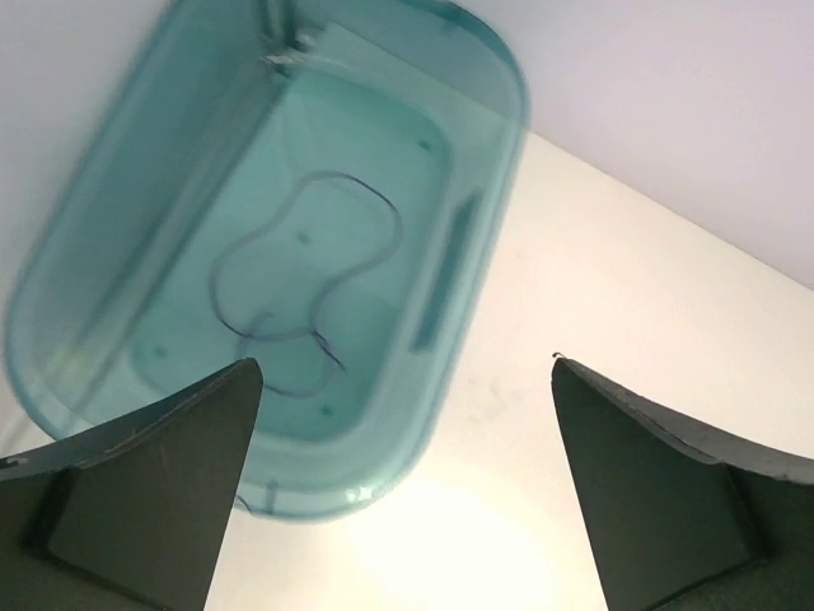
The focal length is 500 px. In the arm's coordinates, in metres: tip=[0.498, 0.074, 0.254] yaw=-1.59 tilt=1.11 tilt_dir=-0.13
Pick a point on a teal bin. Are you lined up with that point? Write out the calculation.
Teal bin: at (286, 191)
Going straight down, the gripper lands at: (332, 406)
Gap right in the picture ≈ -0.040 m
Gap up in the picture ≈ 0.174 m
Picture right, in the arm's axes = (cos(yaw), sin(yaw)) = (cos(-1.59), sin(-1.59)) = (-0.019, -1.000)
Picture up, in the arm's axes = (-sin(yaw), cos(yaw)) = (1.000, -0.019)
Move = gap right · picture right + gap up · picture up = -0.040 · (-0.019, -1.000) + 0.174 · (1.000, -0.019) = (0.175, 0.037) m
Goal = tip + move = (0.498, 0.074) + (0.175, 0.037) = (0.673, 0.111) m
Length of the move = √(0.175² + 0.037²) = 0.179 m
Lined up (within 0.02 m)? 0.179 ≥ 0.02, so no
